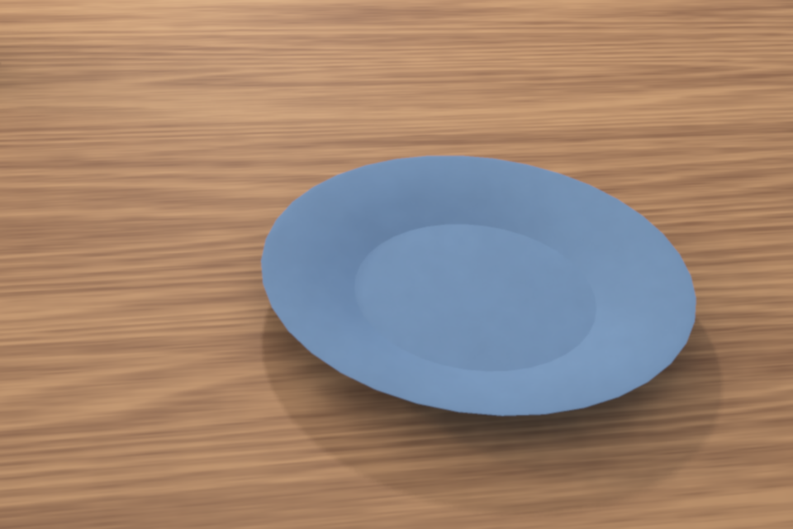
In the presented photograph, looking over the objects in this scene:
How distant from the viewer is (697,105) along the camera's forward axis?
724 mm

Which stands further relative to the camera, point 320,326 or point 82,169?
point 82,169

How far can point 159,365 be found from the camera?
1.694 feet

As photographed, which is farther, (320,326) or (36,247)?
(36,247)

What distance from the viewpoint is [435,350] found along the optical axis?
530mm

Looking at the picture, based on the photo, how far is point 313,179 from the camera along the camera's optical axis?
0.633 metres

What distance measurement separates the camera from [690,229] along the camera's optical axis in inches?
24.54

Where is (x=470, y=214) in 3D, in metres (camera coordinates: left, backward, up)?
(-0.034, -0.608, 0.023)

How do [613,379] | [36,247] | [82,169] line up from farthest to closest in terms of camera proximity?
[82,169]
[36,247]
[613,379]

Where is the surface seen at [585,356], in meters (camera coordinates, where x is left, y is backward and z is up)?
(-0.075, -0.528, -0.037)

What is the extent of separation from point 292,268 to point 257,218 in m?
0.060

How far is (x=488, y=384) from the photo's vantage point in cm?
50.6

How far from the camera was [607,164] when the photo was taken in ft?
2.185

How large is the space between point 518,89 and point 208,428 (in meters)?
0.311

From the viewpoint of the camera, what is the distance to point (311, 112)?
68.5 cm

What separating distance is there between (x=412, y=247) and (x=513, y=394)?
0.365 feet

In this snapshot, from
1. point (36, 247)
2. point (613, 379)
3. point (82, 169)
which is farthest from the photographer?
point (82, 169)

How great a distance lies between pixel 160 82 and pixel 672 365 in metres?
0.316

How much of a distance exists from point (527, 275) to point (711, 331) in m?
0.081

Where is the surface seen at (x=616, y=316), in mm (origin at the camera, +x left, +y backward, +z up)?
(-91, -551, -22)

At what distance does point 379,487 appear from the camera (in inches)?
18.59
